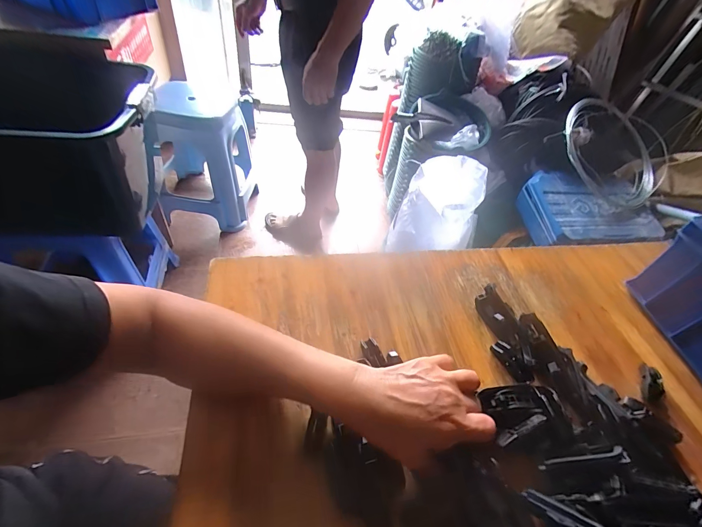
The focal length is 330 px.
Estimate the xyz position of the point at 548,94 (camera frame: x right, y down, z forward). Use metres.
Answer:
(0.737, -0.629, 1.232)

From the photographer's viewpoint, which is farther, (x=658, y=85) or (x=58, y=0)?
(x=658, y=85)

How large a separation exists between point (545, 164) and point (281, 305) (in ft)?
4.281

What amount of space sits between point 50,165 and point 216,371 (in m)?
0.780

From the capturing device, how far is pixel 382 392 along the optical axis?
25.7cm

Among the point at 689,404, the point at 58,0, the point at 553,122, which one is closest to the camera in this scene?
the point at 689,404

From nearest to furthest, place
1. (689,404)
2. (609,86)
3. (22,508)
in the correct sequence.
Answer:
(22,508) → (689,404) → (609,86)

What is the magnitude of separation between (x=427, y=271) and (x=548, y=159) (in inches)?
44.25

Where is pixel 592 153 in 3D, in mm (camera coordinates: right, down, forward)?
(1165, -531, 1597)

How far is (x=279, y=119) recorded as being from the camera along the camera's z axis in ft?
7.900

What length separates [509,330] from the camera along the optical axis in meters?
0.398

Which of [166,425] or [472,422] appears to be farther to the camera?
[166,425]

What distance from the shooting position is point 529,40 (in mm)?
1317

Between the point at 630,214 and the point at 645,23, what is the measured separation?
99.1cm

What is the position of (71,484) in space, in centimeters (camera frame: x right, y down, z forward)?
(-27.6, 21.8, 32.6)

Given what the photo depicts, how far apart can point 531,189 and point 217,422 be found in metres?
1.231

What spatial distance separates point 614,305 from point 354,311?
1.215ft

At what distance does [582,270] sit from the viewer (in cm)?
49.7

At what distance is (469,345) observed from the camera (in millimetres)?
386

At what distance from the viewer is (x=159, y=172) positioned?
143.3 cm

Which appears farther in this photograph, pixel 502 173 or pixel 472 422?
pixel 502 173

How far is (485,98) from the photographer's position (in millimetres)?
1331

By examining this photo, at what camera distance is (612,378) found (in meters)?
0.379
